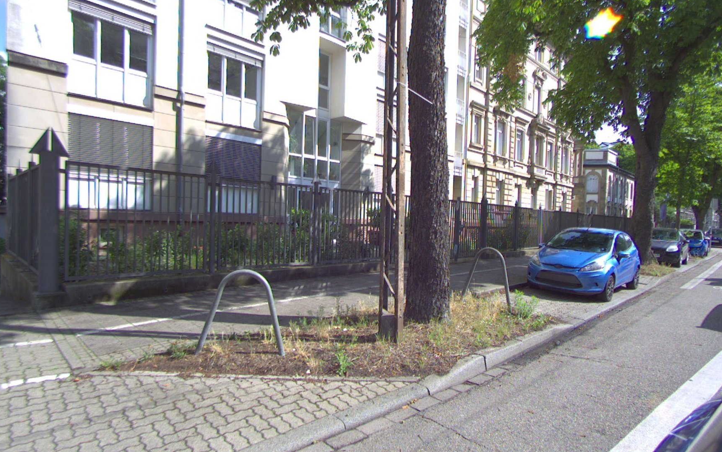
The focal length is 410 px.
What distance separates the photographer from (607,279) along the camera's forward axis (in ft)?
28.2

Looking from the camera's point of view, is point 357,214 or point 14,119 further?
point 357,214

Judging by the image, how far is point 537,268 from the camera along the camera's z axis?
30.3 ft

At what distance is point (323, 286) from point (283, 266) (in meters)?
1.44

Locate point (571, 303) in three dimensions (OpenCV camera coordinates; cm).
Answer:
(413, 146, 823)

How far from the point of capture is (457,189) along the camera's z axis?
25136mm

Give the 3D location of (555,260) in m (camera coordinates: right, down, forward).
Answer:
(4.18, 0.72, 9.04)

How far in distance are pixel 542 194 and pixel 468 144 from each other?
1173cm

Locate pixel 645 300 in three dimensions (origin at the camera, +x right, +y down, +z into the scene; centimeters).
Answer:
(609, 152, 902)

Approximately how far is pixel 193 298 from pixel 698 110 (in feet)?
80.2

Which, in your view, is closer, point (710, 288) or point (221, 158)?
point (710, 288)

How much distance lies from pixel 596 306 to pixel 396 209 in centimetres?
555

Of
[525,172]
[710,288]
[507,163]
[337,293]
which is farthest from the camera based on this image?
[525,172]

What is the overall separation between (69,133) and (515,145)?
86.9 feet

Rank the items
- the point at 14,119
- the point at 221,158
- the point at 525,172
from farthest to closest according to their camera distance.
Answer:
the point at 525,172 → the point at 221,158 → the point at 14,119

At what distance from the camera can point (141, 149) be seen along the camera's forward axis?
12078mm

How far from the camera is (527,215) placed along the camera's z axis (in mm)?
17656

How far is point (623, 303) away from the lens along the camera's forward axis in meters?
8.61

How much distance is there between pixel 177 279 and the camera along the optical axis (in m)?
6.99

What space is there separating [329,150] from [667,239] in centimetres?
1395

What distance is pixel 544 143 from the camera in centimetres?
3309

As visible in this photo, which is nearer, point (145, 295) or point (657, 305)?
point (145, 295)

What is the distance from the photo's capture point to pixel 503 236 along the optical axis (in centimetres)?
1638
